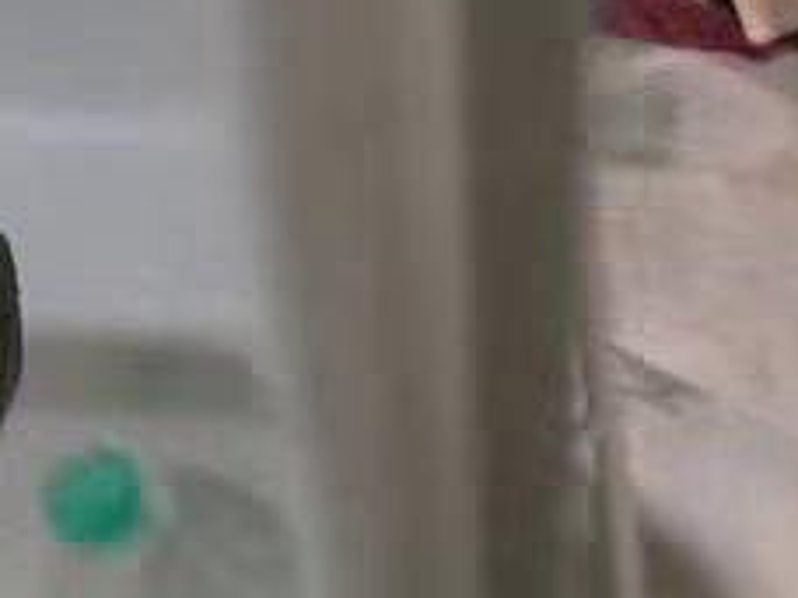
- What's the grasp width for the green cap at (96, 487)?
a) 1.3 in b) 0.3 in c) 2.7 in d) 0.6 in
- a) 1.3 in
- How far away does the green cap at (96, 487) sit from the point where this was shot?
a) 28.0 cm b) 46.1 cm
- b) 46.1 cm
